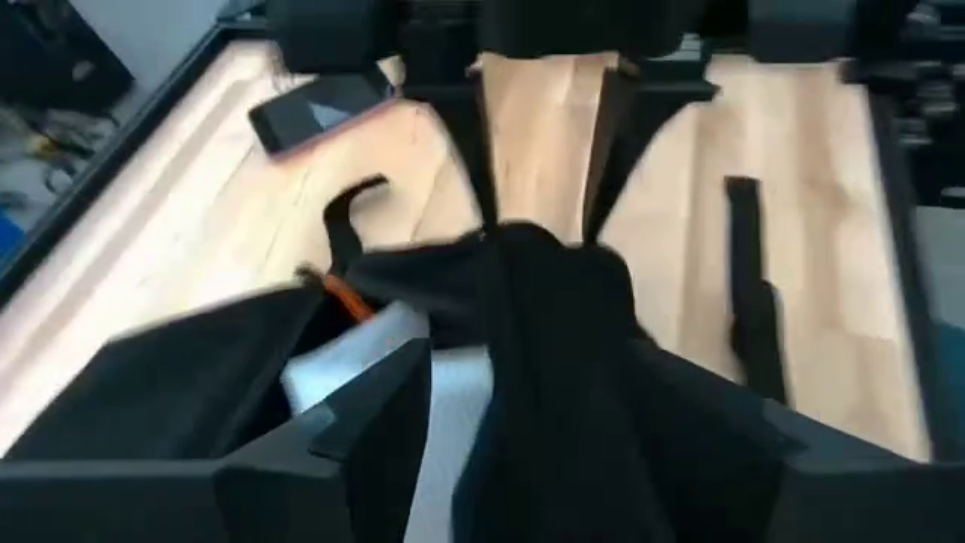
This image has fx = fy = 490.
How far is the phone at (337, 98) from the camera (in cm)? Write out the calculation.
Real size: about 14.6 cm
Endpoints: (258, 135), (384, 77)
Size in the image = sqrt((384 - 258)^2 + (135 - 77)^2) = 139 px
Depth = focal length * real size / size in the image = 490 * 14.6 / 139 = 51.5 cm
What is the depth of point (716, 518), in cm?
6.9
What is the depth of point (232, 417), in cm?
23.2
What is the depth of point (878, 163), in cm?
40.5
